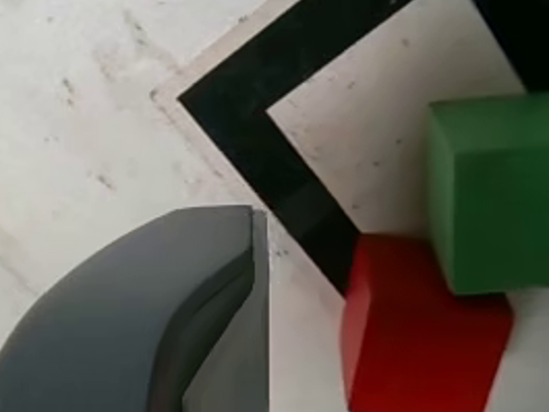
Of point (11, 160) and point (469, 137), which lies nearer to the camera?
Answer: point (469, 137)
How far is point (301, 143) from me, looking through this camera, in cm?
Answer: 24.2
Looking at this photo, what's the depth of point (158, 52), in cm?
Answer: 23.1
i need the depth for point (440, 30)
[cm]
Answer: 22.9
